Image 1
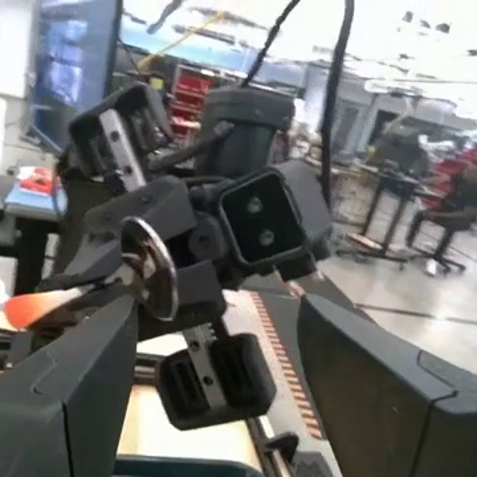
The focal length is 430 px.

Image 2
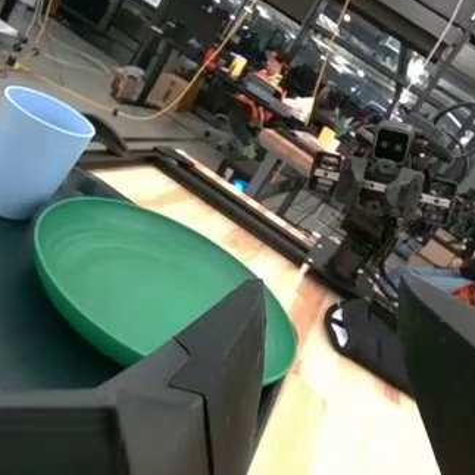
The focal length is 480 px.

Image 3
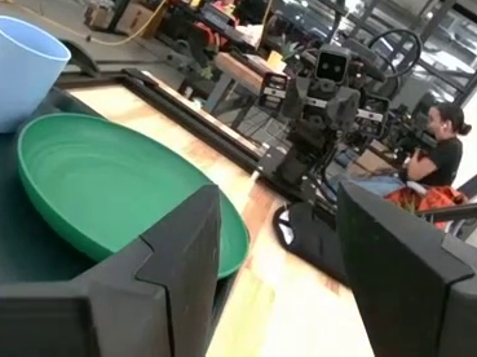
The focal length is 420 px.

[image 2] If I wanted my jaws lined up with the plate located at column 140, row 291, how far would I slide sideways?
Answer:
It's 14.2 centimeters left.
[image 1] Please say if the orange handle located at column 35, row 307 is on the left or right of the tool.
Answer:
Left, no doubt.
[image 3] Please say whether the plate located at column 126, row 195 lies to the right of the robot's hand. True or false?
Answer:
False
